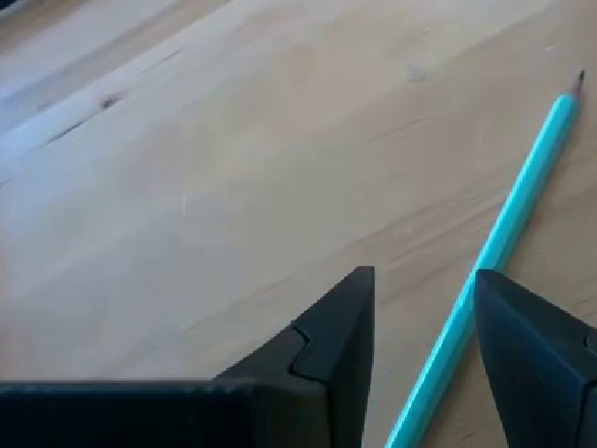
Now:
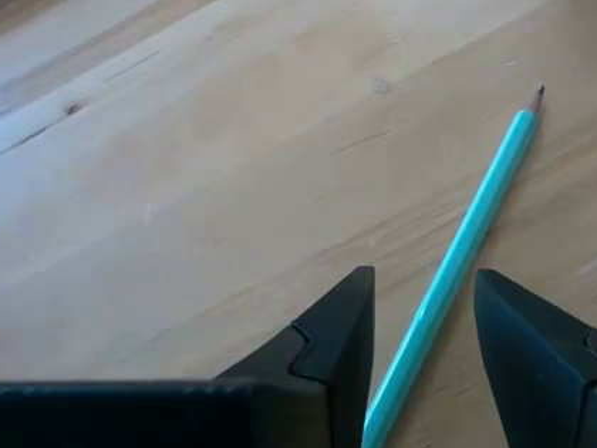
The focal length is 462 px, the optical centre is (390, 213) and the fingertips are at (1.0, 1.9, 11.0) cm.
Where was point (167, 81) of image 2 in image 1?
[199, 74]
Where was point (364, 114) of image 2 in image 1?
[398, 103]
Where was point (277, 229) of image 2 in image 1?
[312, 219]
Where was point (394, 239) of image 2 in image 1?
[432, 227]
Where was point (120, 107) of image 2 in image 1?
[153, 100]
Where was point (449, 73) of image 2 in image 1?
[486, 59]
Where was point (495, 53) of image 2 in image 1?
[533, 38]
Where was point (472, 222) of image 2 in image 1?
[512, 210]
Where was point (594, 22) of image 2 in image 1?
out of view
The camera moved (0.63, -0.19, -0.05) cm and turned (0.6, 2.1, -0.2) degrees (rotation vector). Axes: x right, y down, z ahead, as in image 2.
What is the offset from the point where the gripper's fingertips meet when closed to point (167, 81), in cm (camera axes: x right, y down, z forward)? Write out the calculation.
Match in image 1: (199, 74)
Lens distortion: small, but the point shifts too little to triangulate reliably
Depth ≈ 19.2 cm
Right of the camera = (x - centre x) · depth / focal length = (167 - 390) · 19.2 / 462 = -9.3 cm
Down from the camera = (y - centre y) · depth / focal length = (81 - 213) · 19.2 / 462 = -5.5 cm
From the fingertips = (right, down, depth) - fingertips = (-9.3, -5.5, 19.2) - (1.0, 1.9, 11.0) = (-10.3, -7.4, 8.2) cm
If I closed now, would that point be between the fingertips? no
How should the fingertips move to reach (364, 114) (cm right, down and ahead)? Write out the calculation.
Match in image 1: (398, 103)
Lens distortion: small
Without the rotation = (398, 103) rotated by (-0.6, -2.1, 0.2) degrees = (381, 108)
Shift in x = 381 - 364 = 17 px
Pixels from centre = 381 - 390 = -9 px
Depth = (focal length · move right - pixels from centre · move ahead) / shift = (462 · 0.63 - (-9) · (-0.05)) / 17 = (291.06 - 0.45) / 17 = 290.61 / 17 = 17.1 cm
Right of the camera = (x - centre x) · depth / focal length = (364 - 390) · 17.1 / 462 = -1.0 cm
Down from the camera = (y - centre y) · depth / focal length = (114 - 213) · 17.1 / 462 = -3.7 cm
From the fingertips = (right, down, depth) - fingertips = (-1.0, -3.7, 17.1) - (1.0, 1.9, 11.0) = (-2.0, -5.6, 6.1) cm
If I closed now, would that point be between the fingertips? no
